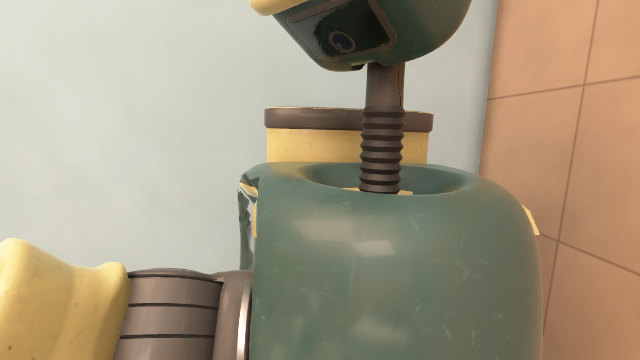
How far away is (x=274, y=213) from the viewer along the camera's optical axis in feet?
0.769

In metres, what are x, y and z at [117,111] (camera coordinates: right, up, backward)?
(-0.407, 0.138, -0.598)

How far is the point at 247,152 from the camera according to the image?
0.638 metres

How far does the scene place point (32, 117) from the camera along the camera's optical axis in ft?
1.914

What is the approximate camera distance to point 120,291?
247 millimetres

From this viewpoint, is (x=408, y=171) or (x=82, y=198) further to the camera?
(x=82, y=198)

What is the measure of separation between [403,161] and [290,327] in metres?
0.309

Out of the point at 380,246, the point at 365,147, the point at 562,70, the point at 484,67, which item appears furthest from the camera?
the point at 484,67

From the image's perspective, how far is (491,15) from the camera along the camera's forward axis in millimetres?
645

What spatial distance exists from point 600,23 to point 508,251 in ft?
1.453

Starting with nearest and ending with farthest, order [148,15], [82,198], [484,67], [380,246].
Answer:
[380,246]
[148,15]
[82,198]
[484,67]

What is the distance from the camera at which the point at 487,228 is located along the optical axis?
0.216 meters

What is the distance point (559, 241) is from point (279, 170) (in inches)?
19.11

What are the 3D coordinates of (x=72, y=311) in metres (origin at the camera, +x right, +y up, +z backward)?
(-0.173, -0.092, -0.208)

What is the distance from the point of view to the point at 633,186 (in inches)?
15.25

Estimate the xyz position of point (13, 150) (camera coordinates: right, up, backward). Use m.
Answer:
(-0.607, 0.058, -0.590)

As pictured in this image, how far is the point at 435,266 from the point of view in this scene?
196mm

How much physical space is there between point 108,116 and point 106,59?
109 mm

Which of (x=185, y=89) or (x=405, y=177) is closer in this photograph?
(x=405, y=177)

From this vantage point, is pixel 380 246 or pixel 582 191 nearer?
pixel 380 246

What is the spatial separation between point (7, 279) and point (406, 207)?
259mm

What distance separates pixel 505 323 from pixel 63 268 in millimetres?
322

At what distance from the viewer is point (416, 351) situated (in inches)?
7.52
